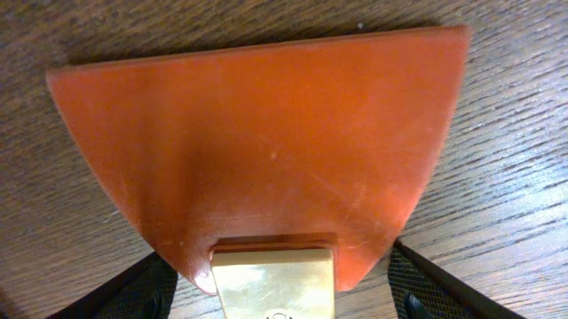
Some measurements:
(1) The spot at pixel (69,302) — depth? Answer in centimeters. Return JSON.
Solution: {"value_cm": 11.5}
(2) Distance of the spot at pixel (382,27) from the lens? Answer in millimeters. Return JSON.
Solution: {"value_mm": 67}
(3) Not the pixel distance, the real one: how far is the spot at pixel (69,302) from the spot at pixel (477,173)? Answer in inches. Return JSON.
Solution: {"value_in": 6.1}
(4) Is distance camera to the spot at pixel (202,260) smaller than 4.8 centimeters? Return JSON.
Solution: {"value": false}
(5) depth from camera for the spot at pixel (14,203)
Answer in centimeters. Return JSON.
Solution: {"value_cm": 9.5}
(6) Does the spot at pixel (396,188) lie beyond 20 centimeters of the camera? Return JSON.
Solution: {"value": false}
